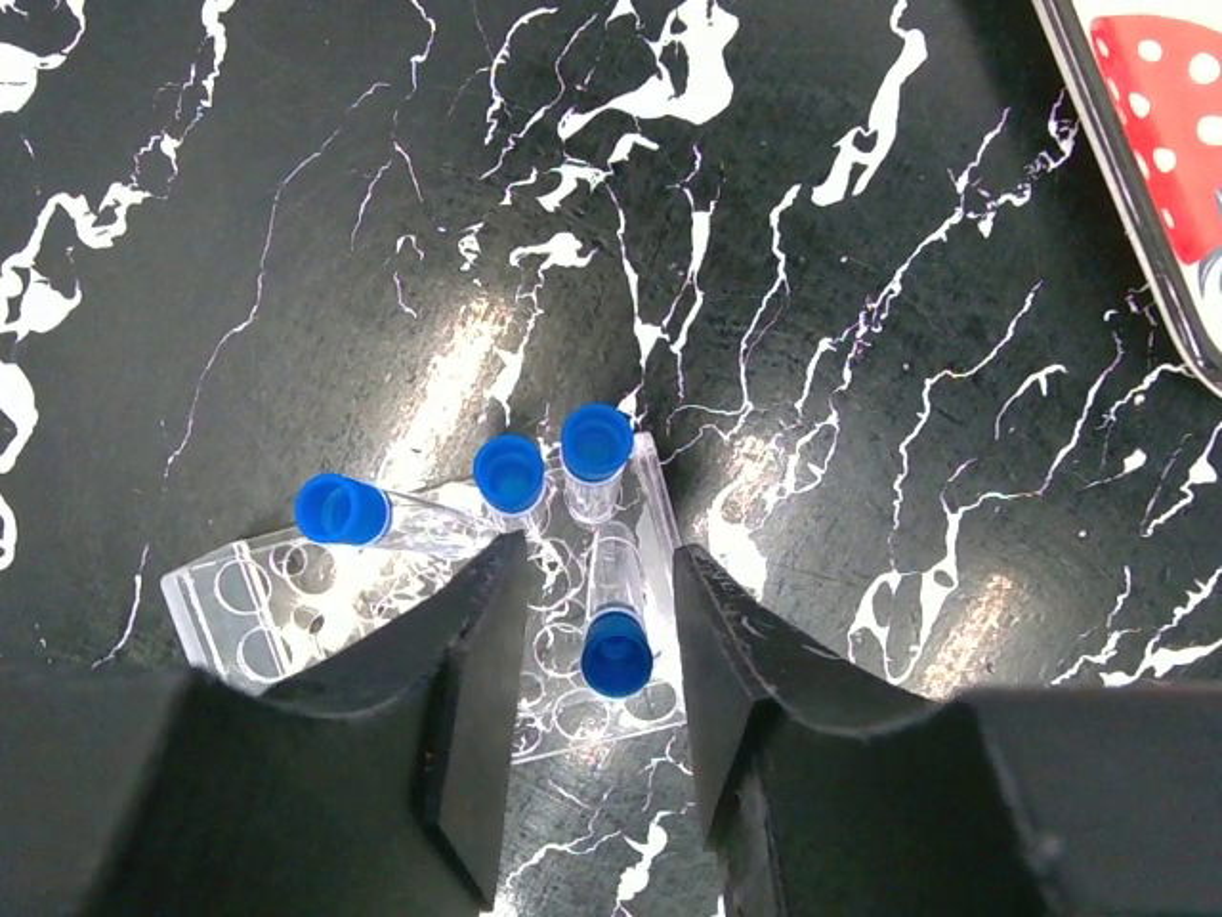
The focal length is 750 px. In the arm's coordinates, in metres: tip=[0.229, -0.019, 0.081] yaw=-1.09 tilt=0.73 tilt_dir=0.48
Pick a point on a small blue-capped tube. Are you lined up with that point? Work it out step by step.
Small blue-capped tube: pixel (596, 438)
Spot straight below the gripper: (605, 500)
Gap right in the image ~ -0.001 m
Gap up in the image ~ 0.026 m
Image right, in the arm's axes = (cos(yaw), sin(yaw)) = (cos(-1.09), sin(-1.09)) = (0.462, -0.887)
Image up, in the arm's axes = (-sin(yaw), cos(yaw)) = (0.887, 0.462)
Move = gap right * image right + gap up * image up = -0.001 * (0.462, -0.887) + 0.026 * (0.887, 0.462) = (0.023, 0.013) m
Goal = tip + move = (0.229, -0.019) + (0.023, 0.013) = (0.252, -0.006) m
Length of the move = sqrt(0.023**2 + 0.013**2) = 0.026 m
Lined up (within 0.02 m)? 0.026 >= 0.02, so no
